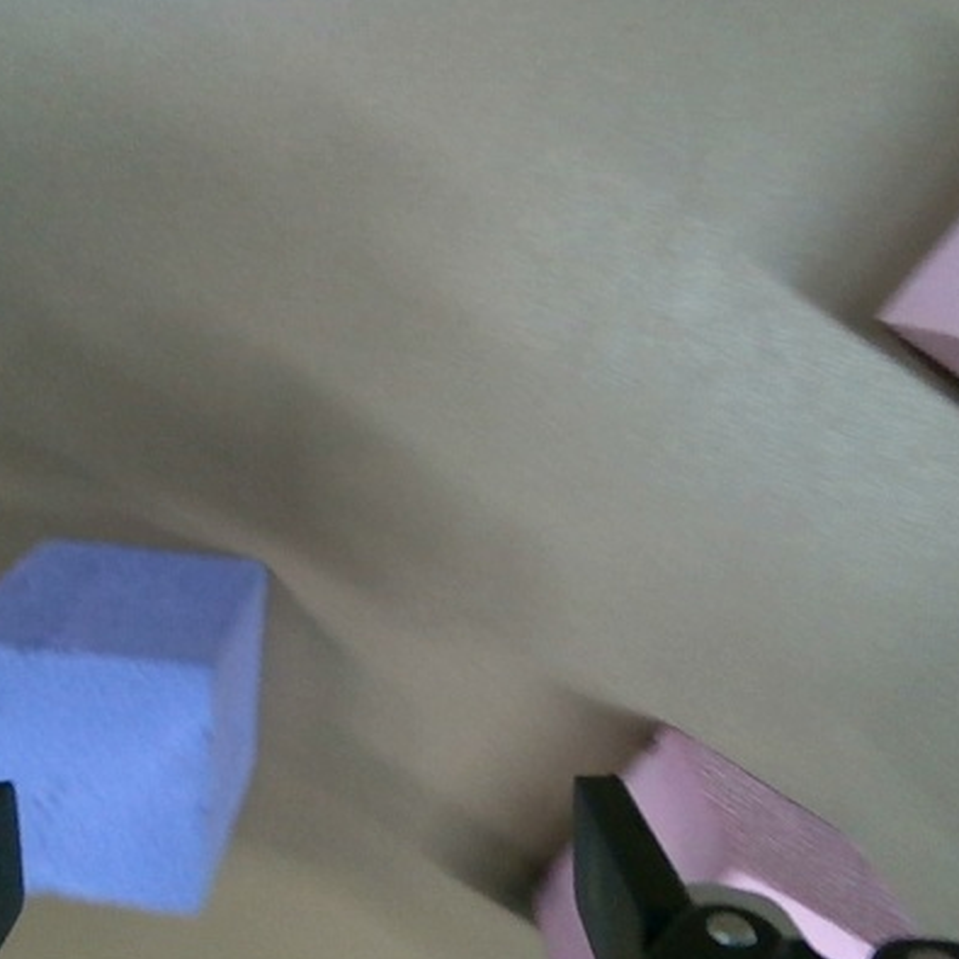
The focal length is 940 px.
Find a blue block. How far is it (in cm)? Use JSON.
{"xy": [93, 681], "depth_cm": 18.4}
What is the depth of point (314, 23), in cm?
21.0
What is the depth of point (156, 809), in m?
0.189
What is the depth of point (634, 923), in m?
0.115
